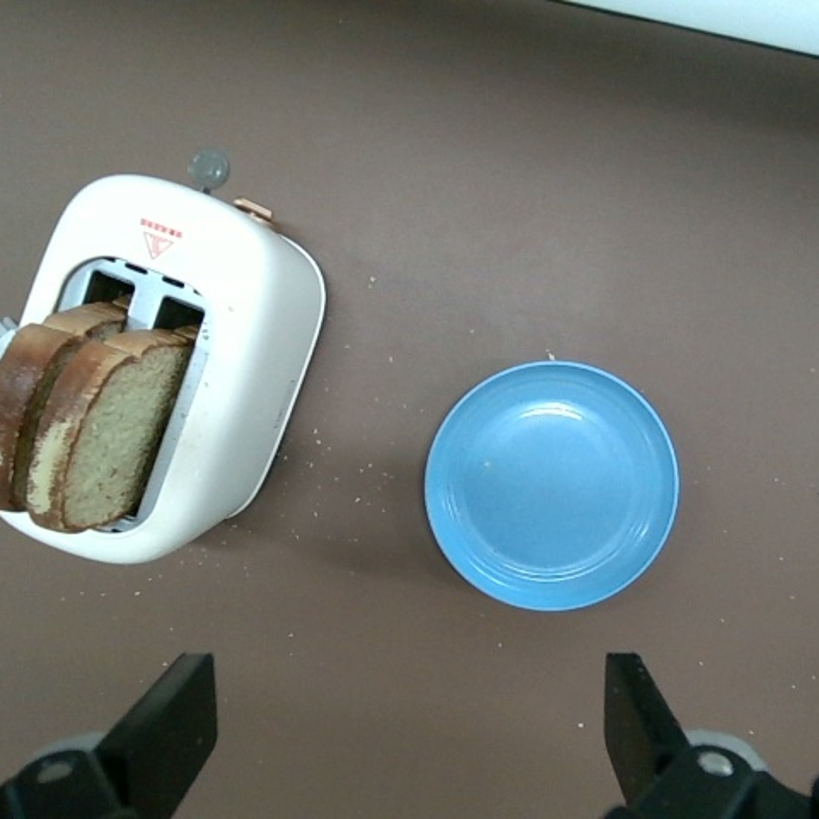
Input: The toaster is the goal: which vertical direction on screen gets the bread slice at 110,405 there? Answer in JSON.
Output: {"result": "up"}
Input: The blue plate at 553,478 is where the bread slice has to end up. Which way does it move, left or right? Answer in JSON.
Output: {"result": "right"}
Input: Sideways direction to move the gripper away from the toaster? Answer in JSON.
Output: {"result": "right"}
Input: The toaster is the goal: which vertical direction on screen gets the blue plate at 553,478 there? Answer in JSON.
Output: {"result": "up"}
